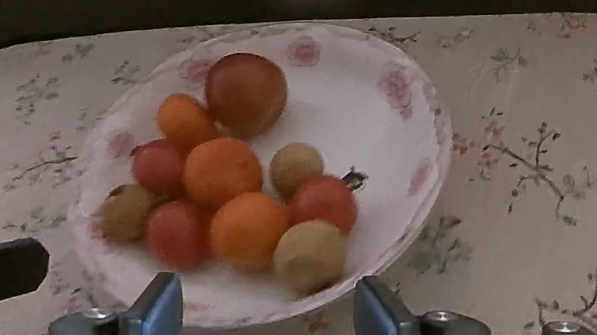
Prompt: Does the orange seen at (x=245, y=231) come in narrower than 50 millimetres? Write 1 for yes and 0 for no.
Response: 1

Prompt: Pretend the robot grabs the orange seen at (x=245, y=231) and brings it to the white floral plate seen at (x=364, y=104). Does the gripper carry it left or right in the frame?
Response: right

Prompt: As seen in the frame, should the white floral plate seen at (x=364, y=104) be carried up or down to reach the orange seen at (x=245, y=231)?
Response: down

